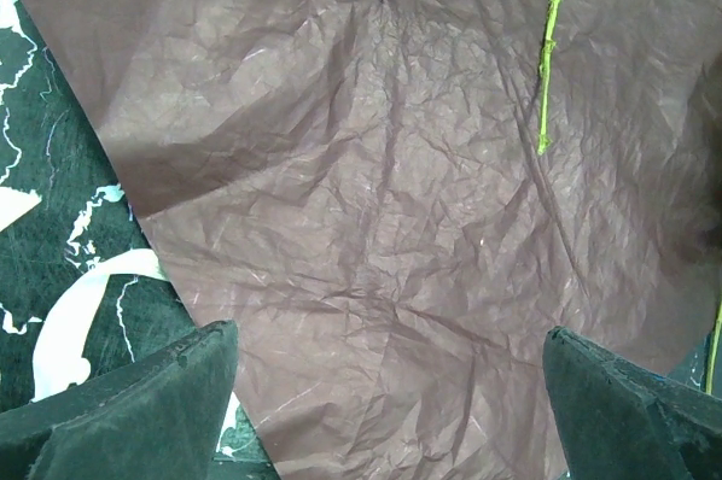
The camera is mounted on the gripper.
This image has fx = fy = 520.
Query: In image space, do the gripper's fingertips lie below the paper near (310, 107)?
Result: yes
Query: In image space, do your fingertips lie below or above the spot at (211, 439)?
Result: above
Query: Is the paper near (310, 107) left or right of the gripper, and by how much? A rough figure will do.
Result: left by 5 centimetres
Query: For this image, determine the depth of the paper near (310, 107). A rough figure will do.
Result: 32 centimetres
